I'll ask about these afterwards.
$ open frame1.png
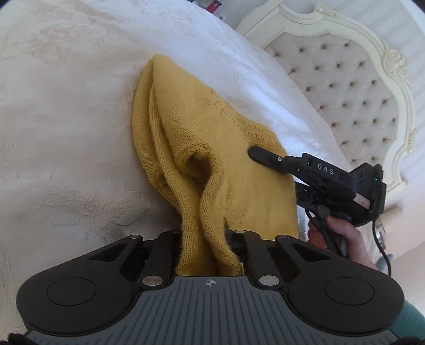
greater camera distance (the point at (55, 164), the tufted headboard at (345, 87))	the tufted headboard at (345, 87)
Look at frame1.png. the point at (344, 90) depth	1.024m
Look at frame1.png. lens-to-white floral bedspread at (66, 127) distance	0.106m
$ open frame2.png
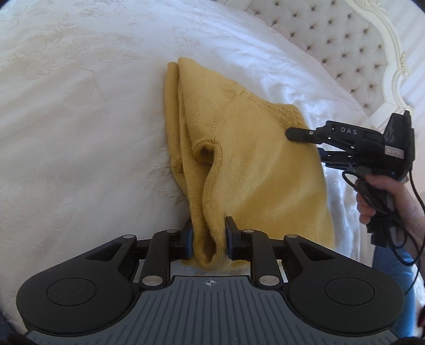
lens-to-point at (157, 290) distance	0.054m
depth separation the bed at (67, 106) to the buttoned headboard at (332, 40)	0.824m
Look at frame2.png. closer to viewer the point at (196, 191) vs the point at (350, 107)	the point at (196, 191)
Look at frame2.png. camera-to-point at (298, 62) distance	0.740m
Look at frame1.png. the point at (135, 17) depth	0.226m
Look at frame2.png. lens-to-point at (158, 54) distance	0.248m
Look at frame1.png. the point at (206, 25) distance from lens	0.456m
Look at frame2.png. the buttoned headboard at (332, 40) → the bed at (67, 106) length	1.597m
